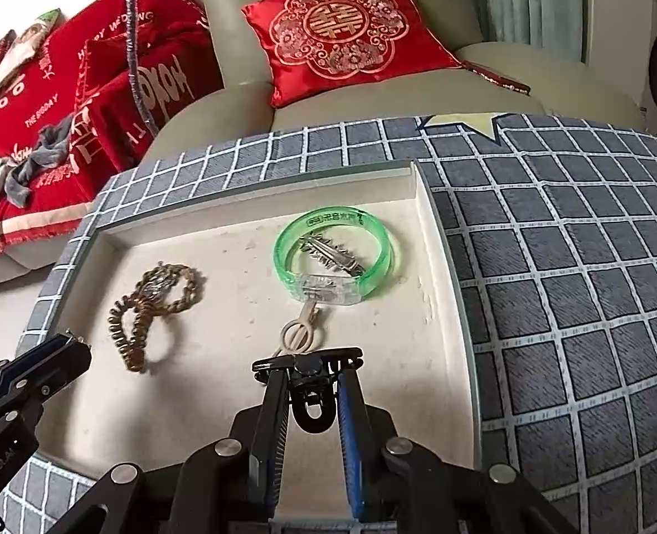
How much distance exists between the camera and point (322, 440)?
154 mm

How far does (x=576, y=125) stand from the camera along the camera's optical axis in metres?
0.277

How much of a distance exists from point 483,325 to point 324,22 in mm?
738

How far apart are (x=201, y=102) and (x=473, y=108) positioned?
55.0 centimetres

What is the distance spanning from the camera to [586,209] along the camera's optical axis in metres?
0.211

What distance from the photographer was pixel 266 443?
7.1 cm

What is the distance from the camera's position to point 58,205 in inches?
32.14

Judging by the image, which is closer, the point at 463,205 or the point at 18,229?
the point at 463,205

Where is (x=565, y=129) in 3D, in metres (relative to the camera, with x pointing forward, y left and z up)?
(0.275, -0.248, 0.149)

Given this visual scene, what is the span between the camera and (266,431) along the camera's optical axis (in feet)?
0.247

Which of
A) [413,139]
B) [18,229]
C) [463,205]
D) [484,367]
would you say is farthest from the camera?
[18,229]

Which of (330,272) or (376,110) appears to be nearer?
(330,272)

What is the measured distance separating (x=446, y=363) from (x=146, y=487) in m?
0.150

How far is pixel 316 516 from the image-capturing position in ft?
0.406

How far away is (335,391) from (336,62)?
69.4 cm

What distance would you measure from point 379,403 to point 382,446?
0.092 m

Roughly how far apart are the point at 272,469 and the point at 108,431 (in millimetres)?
185

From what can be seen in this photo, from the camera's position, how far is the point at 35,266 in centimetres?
109.9

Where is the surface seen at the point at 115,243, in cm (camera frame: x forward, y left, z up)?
(28.3, 20.2, 2.7)

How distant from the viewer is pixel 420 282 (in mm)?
201

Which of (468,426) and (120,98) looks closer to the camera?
(468,426)

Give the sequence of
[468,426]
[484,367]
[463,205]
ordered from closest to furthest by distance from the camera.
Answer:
[468,426], [484,367], [463,205]

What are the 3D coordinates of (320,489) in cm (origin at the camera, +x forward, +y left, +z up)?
(13.9, 0.3, -10.5)
